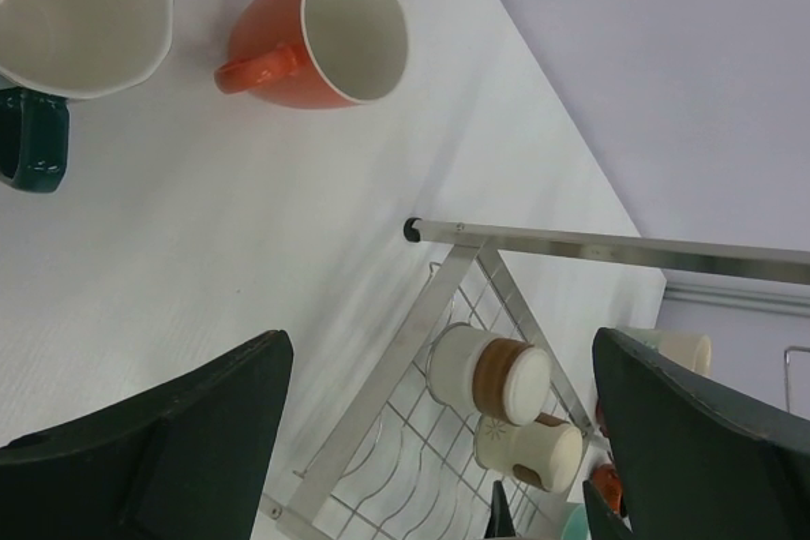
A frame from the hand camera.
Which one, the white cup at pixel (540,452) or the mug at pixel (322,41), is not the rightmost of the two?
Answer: the mug
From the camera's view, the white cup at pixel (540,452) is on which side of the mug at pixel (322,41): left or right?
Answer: right
